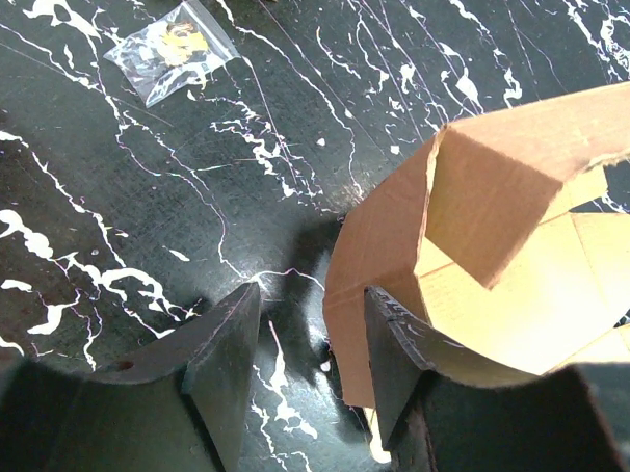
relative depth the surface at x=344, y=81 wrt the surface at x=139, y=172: 4.9 cm
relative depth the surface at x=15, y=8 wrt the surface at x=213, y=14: -3.4 cm
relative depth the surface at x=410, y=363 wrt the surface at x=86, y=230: -11.1 cm
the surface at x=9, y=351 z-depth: 17.0 cm
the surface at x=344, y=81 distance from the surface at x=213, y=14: 8.4 cm
